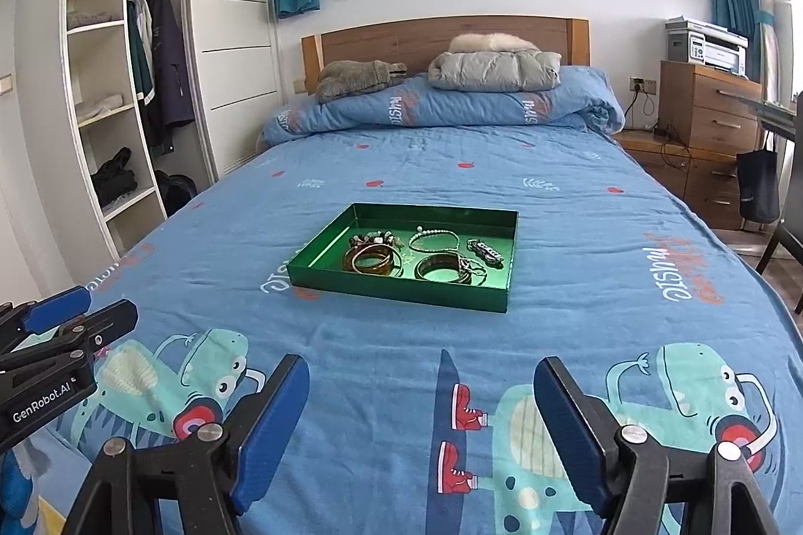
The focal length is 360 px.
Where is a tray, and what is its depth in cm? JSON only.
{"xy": [395, 216], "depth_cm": 64.0}
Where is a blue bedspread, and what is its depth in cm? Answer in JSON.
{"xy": [421, 497], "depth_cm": 24.2}
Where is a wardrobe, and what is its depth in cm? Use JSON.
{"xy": [232, 20], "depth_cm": 138.2}
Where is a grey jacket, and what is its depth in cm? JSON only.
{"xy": [483, 71], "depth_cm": 128.4}
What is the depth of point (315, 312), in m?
0.446
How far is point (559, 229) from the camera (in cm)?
58.6
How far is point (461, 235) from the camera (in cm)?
58.1
